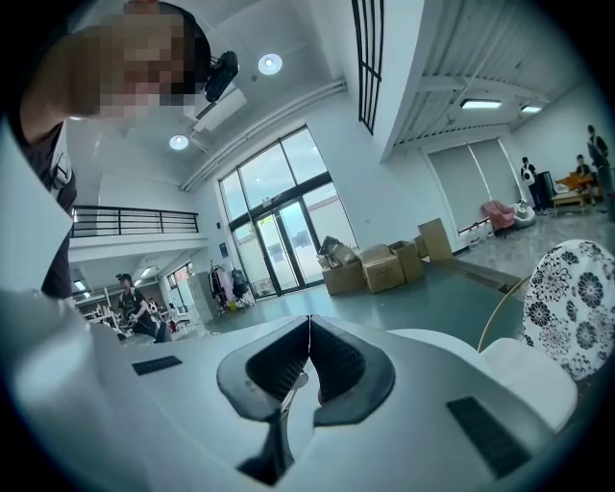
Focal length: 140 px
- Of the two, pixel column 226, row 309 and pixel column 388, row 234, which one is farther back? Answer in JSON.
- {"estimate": "pixel column 226, row 309"}
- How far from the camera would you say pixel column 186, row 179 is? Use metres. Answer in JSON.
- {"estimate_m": 4.20}
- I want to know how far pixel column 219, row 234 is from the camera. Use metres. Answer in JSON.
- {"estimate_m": 4.21}
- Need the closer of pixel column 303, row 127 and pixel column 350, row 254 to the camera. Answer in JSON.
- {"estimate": "pixel column 350, row 254"}
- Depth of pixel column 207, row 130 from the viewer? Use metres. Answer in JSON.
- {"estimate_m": 3.26}
